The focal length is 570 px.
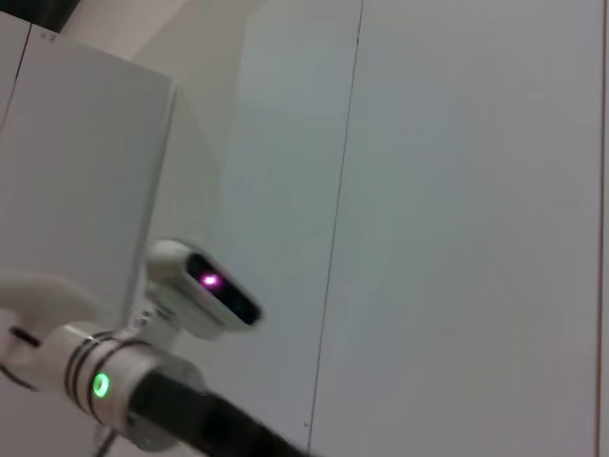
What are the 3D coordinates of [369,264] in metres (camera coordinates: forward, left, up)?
(0.752, -0.077, -0.044)

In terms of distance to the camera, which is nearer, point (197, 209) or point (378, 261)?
point (378, 261)

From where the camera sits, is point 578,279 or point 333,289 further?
point 333,289

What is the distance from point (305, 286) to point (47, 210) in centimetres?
79.1

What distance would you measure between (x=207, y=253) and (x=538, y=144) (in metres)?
0.697

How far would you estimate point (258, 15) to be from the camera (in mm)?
1170

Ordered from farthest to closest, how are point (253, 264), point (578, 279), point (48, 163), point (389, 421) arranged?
point (48, 163), point (253, 264), point (389, 421), point (578, 279)

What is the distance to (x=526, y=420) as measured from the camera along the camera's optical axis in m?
0.542

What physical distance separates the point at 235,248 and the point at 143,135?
581mm

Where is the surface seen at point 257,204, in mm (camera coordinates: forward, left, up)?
(1013, 94, 47)

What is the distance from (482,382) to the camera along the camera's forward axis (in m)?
0.585

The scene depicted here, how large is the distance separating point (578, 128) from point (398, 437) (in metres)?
0.380

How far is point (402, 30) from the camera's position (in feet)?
2.602

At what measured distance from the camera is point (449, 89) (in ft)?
2.310

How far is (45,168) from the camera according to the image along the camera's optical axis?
135.4 centimetres

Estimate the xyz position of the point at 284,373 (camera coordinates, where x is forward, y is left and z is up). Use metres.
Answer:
(0.841, 0.038, -0.209)

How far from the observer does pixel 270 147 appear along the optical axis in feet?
3.342

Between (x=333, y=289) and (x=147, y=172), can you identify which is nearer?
(x=333, y=289)

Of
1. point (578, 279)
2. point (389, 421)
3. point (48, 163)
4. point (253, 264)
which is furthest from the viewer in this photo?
point (48, 163)

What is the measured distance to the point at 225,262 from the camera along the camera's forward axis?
1.059 m

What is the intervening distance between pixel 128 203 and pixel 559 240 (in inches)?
43.80

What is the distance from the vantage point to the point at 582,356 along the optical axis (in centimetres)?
51.5

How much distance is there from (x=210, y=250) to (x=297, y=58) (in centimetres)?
39.6
